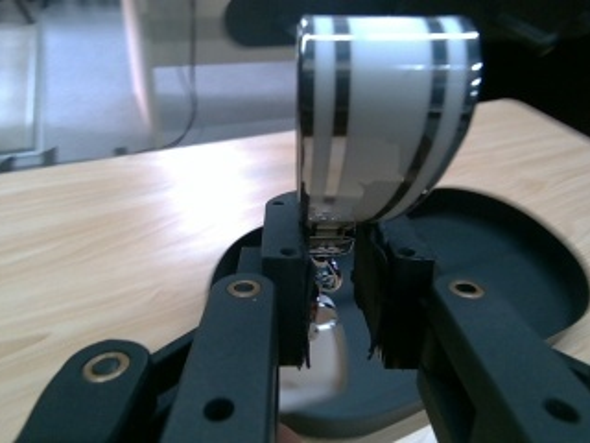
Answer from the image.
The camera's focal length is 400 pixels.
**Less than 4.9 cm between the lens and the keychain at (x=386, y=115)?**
no

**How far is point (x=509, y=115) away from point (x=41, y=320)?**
Somewhere around 63 cm.

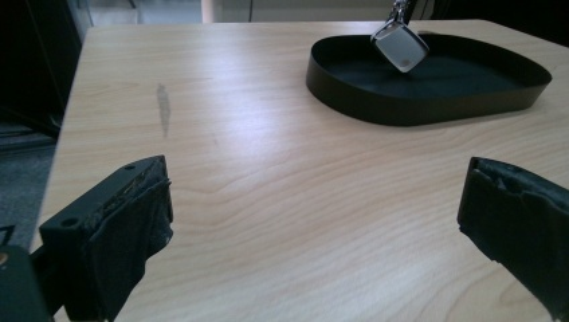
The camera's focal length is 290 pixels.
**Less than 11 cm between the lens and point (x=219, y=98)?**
no

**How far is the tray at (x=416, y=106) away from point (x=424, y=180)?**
Somewhere around 8 cm.

